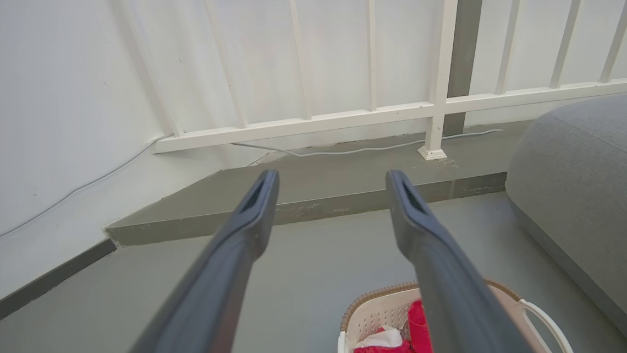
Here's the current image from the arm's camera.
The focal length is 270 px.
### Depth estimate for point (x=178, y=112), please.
783 mm

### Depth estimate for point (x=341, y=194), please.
757 mm

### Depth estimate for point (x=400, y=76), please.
954 mm

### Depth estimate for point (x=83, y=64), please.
596 mm

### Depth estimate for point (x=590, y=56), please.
944 mm

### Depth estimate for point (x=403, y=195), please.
91 mm

